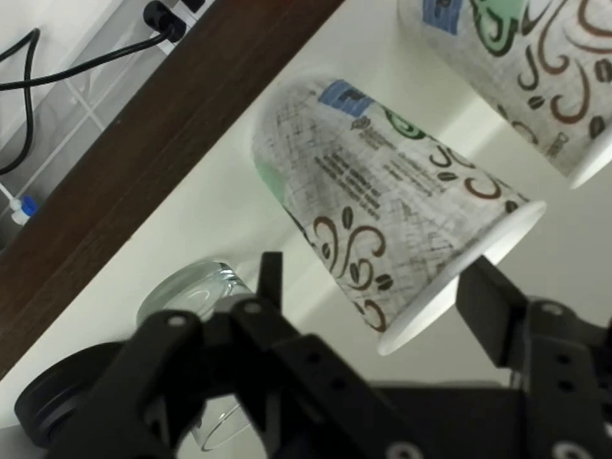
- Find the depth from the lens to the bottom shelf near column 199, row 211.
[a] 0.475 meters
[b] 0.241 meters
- [b] 0.241 meters
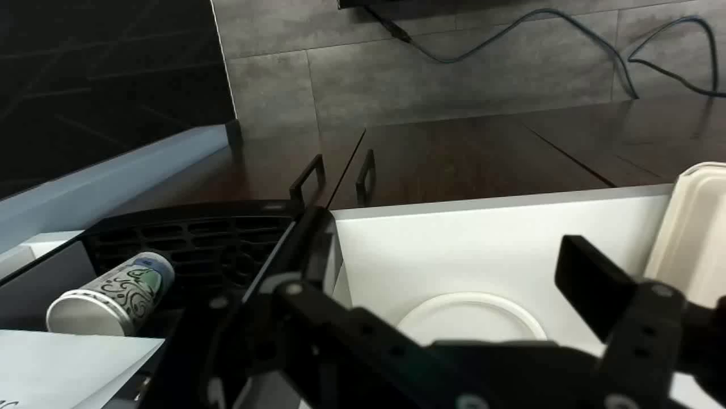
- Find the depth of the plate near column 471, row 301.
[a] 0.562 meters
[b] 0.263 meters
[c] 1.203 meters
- [a] 0.562 meters
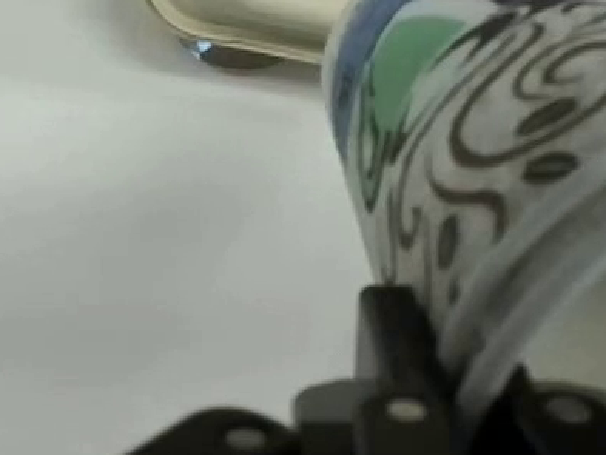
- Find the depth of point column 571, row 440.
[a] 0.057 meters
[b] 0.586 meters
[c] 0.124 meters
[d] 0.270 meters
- [c] 0.124 meters
